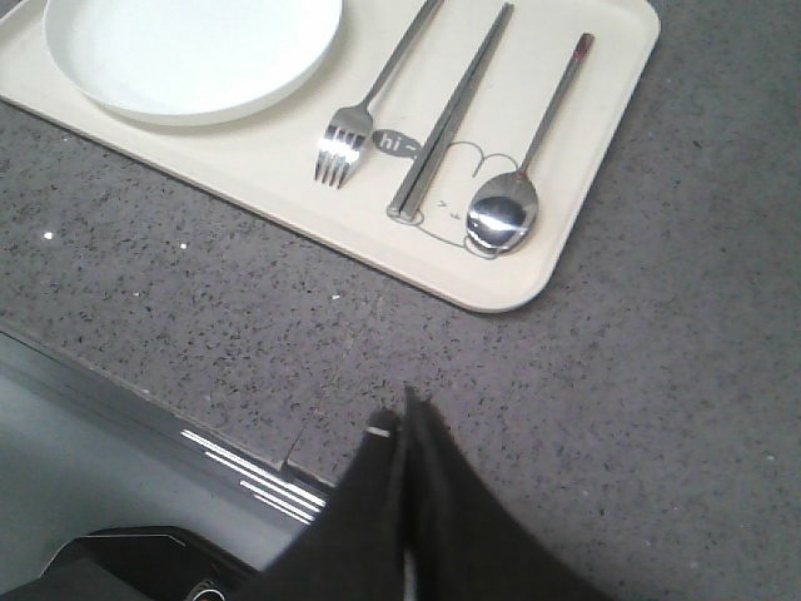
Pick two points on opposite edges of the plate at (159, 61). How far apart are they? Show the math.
True size ~ 16.2 cm
Edge pixels: (55, 62), (319, 62)
Size in pixels = 319 - 55 = 264 px
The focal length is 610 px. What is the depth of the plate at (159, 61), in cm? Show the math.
Depth = focal length * true size / size in pixels = 610 * 16.2 / 264 = 37.4 cm
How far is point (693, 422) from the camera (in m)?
0.293
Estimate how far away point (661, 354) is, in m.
0.308
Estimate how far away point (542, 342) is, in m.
0.310
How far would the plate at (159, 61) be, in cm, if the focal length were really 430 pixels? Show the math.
Depth = focal length * true size / size in pixels = 430 * 16.2 / 264 = 26.4 cm
